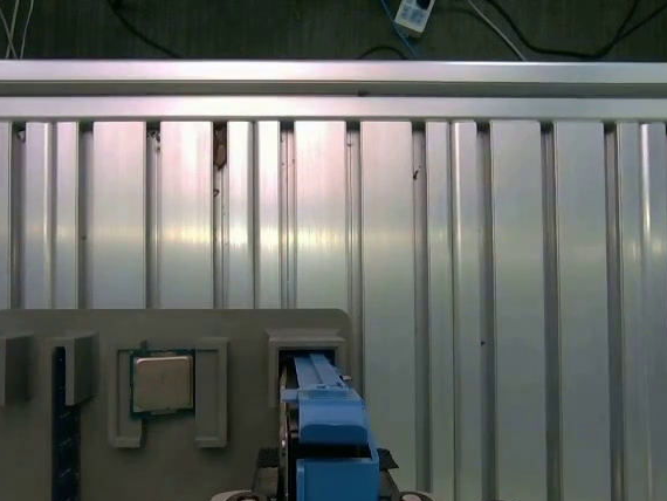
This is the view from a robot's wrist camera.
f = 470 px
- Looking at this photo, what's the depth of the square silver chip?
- 10.1 inches
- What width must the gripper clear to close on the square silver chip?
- 1.2 inches
